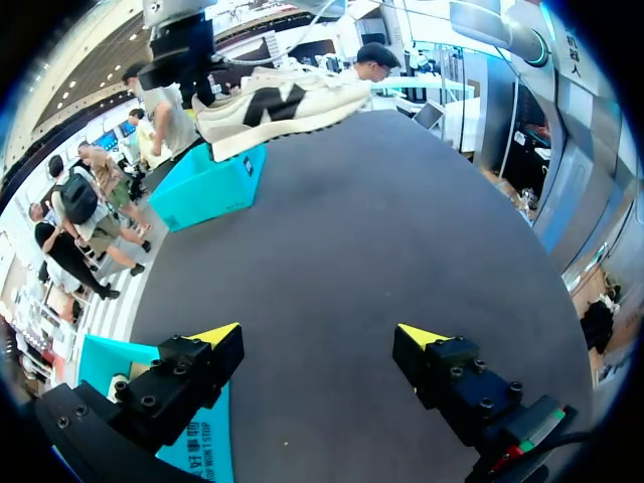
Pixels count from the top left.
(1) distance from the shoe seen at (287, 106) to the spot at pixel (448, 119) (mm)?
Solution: ~2025 millimeters.
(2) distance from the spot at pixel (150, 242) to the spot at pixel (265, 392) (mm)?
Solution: ~2804 millimeters.
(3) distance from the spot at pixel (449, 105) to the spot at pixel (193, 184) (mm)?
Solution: ~2277 millimeters.
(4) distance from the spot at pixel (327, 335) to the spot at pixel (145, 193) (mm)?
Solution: ~5352 millimeters.
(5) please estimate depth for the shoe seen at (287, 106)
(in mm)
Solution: ~252 millimeters.
